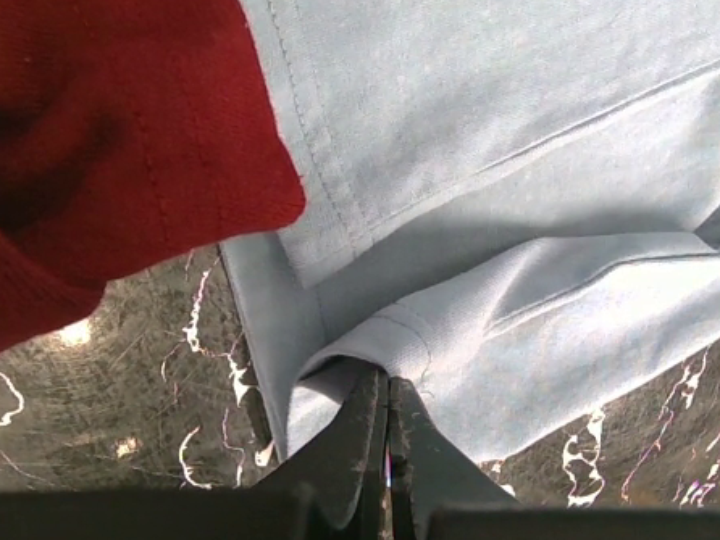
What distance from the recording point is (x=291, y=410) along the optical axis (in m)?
0.202

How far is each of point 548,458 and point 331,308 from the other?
165mm

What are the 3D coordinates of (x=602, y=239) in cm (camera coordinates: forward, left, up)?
(23.1, -9.1, 1.1)

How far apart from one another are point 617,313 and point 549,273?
0.140ft

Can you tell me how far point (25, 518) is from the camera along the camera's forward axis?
0.033 m

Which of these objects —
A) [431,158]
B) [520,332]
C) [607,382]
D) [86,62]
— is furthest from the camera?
[607,382]

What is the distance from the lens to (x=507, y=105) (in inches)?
7.14

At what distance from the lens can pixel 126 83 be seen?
0.266 feet

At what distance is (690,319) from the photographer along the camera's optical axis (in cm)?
26.5

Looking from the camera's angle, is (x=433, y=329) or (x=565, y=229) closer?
(x=433, y=329)

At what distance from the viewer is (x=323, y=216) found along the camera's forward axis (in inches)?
6.66

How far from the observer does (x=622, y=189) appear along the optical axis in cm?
22.4

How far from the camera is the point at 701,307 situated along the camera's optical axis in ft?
0.871

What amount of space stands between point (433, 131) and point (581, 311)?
101 millimetres

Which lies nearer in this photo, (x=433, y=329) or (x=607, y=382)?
(x=433, y=329)

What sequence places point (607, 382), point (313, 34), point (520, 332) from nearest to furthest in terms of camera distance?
1. point (313, 34)
2. point (520, 332)
3. point (607, 382)

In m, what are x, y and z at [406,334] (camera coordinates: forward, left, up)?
(0.192, -0.014, -0.020)

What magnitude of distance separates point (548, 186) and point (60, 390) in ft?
0.531

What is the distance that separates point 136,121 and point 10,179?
16mm

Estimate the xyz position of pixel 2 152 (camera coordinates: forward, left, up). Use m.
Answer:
(0.076, 0.041, 0.014)

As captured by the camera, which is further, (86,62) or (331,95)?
(331,95)

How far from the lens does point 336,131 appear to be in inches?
6.49
